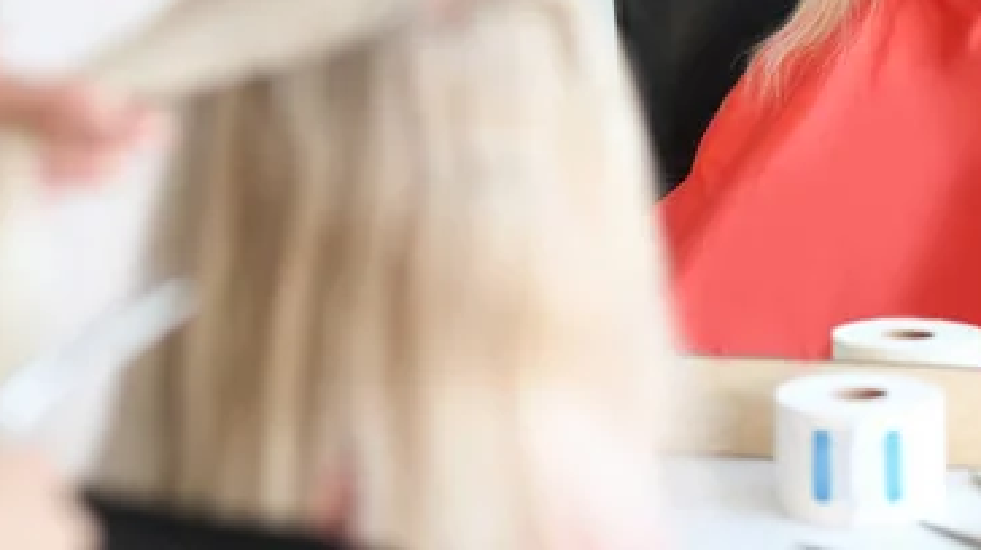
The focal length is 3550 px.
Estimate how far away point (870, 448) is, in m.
2.55
